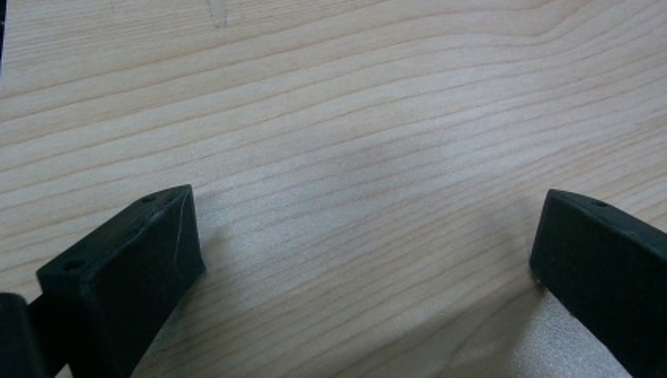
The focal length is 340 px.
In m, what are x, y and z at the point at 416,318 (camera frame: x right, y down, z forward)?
(0.023, 0.036, 0.094)

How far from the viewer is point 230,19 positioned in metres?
0.14

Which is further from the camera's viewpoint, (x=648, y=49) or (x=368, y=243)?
(x=648, y=49)

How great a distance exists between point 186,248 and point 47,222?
0.193 feet

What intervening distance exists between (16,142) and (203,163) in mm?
65

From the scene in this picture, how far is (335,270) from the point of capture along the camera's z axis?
99mm

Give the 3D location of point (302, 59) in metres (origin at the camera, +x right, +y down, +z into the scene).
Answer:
(-0.012, -0.049, 0.129)

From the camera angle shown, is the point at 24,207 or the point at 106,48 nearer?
the point at 24,207

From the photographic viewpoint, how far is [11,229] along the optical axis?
10.3 cm

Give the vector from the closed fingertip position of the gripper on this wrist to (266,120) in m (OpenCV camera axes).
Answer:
(-0.033, -0.031, 0.005)

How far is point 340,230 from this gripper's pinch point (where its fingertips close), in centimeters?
1.4

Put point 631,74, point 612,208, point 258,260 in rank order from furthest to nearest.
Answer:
point 631,74
point 258,260
point 612,208

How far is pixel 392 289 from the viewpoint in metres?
0.10

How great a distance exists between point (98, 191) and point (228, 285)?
0.176 ft

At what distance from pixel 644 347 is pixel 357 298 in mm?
60

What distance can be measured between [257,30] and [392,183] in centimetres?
8.3

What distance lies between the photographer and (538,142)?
11.5cm

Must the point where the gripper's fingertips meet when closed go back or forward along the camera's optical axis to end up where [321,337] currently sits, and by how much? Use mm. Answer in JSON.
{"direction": "back", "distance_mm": 22}

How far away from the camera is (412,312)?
9.4 centimetres

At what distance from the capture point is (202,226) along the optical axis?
0.340 ft

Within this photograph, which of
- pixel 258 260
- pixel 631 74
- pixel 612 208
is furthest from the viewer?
pixel 631 74

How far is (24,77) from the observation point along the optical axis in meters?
0.13

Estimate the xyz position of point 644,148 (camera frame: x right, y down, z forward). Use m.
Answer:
(0.105, -0.014, 0.115)

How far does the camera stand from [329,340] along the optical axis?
0.300ft

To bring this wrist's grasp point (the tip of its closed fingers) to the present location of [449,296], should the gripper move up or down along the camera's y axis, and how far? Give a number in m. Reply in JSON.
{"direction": "down", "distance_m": 0.023}

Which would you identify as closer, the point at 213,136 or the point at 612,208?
the point at 612,208

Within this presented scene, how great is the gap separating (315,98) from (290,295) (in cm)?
6.8
